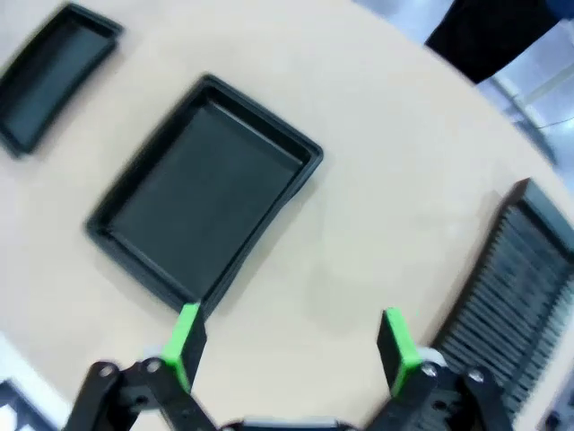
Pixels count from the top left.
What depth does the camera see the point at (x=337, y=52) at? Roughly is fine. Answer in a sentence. The point at (x=337, y=52) lies at roughly 0.32 m from the camera.
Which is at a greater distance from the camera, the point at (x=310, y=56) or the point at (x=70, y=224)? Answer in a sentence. Between the point at (x=310, y=56) and the point at (x=70, y=224), the more distant from the lens is the point at (x=310, y=56).
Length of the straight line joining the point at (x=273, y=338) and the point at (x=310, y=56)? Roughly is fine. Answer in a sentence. The point at (x=273, y=338) and the point at (x=310, y=56) sit about 0.29 m from each other.
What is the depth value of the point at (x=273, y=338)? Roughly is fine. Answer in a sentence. The distance from the camera to the point at (x=273, y=338) is 0.28 m.
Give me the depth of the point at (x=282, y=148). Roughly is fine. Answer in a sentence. The estimated depth of the point at (x=282, y=148) from the camera is 0.30 m.
